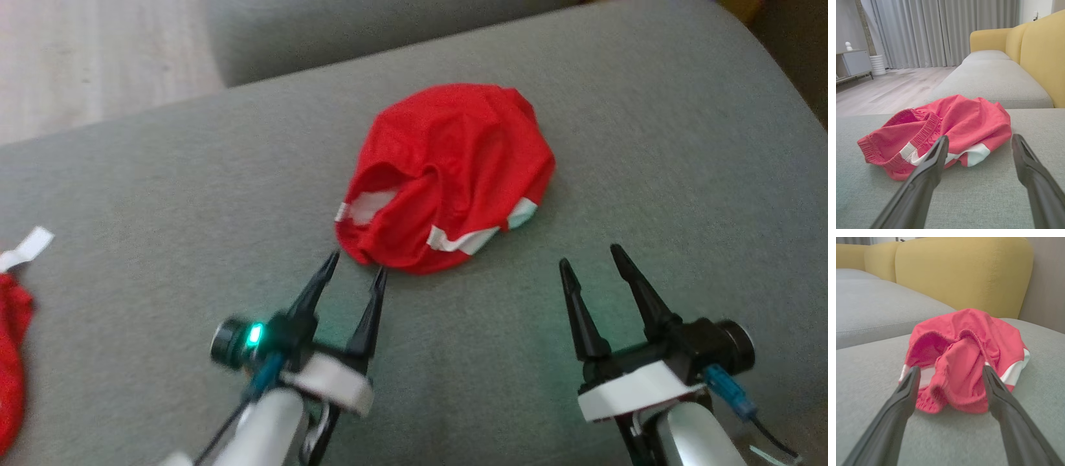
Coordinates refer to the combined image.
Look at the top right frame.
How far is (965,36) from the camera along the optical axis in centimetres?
346.6

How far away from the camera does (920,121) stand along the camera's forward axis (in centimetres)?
27.4

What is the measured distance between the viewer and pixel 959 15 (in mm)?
3343

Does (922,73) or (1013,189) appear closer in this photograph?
(1013,189)

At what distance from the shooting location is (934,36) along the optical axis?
3606 millimetres

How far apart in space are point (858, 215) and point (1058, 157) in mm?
313

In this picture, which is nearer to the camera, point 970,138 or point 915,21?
point 970,138

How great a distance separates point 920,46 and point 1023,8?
222.2 cm

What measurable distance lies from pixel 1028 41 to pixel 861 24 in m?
3.34

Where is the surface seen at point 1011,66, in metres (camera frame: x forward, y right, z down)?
(1.164, 0.463, -0.369)

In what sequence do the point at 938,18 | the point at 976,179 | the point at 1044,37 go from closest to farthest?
the point at 976,179 < the point at 1044,37 < the point at 938,18

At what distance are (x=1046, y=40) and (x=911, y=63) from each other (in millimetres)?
3574

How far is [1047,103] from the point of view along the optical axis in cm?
60.1

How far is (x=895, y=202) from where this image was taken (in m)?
0.07

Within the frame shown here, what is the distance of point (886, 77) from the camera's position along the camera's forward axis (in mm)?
3135

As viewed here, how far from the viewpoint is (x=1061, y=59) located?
585 mm

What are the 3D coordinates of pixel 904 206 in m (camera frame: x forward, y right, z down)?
(0.070, -0.020, 0.040)
